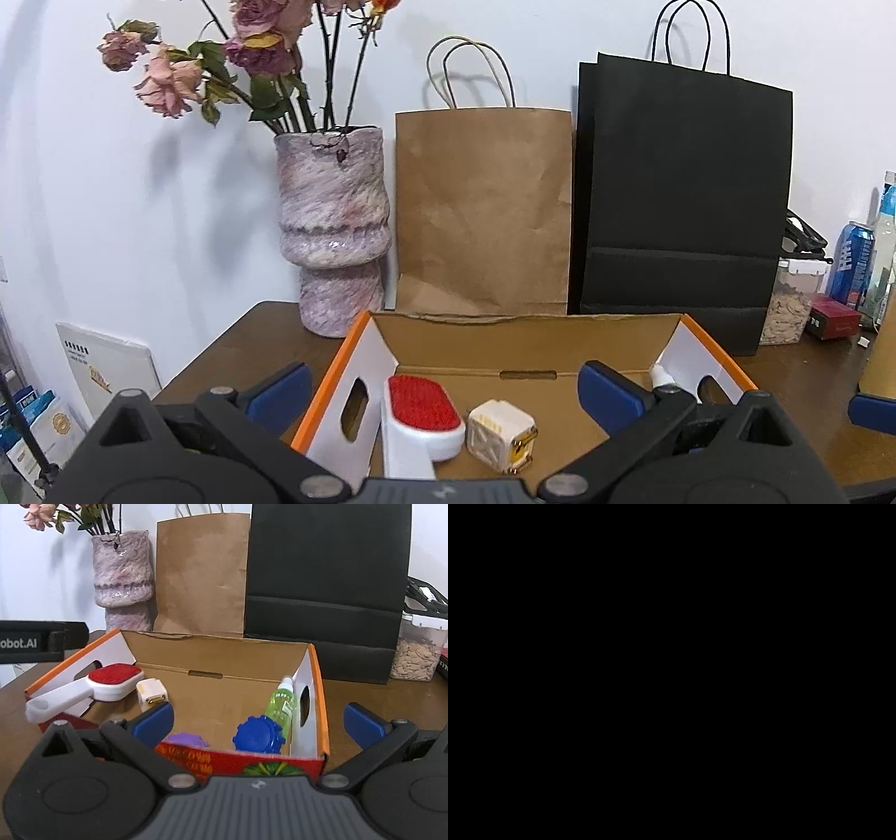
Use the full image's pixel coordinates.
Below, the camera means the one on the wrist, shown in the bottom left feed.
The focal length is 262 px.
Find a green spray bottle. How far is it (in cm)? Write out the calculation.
Location: (282, 705)
Opposite edges: (267, 705), (293, 710)
Apparent size = √((293 − 267)² + (710 − 705)²) = 26 px
True size ≈ 3.3 cm
Depth = focal length × true size ÷ apparent size = 262 × 3.3 ÷ 26 = 33.3 cm
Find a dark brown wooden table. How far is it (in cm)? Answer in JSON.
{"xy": [382, 705], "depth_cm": 36.2}
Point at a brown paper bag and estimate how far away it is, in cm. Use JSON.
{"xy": [203, 575], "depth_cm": 46.3}
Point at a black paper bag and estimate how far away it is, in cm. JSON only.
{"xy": [329, 578], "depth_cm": 38.7}
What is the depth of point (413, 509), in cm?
41.1
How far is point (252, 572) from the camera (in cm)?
40.7
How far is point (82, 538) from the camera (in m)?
0.560
